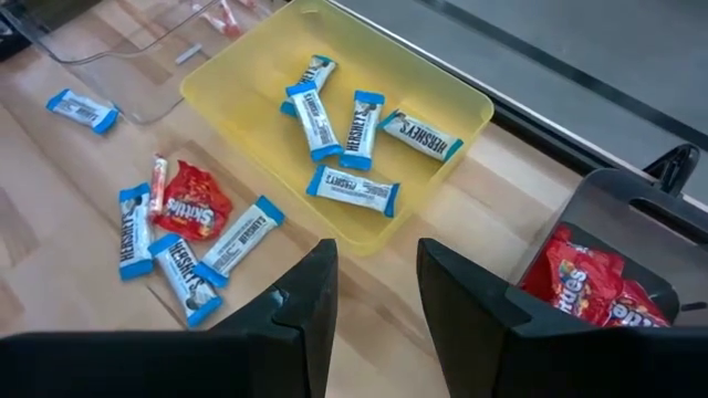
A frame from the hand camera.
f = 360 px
If someone accidentally deleted half the image and the part of the dark tray seen at x=626, y=245 survived, which half went, left or right?
a) right b) left
-> b) left
Going by the picture, should the dark tray seen at x=626, y=245 be shifted right or left to make it more off-centre?
a) left b) right
-> b) right
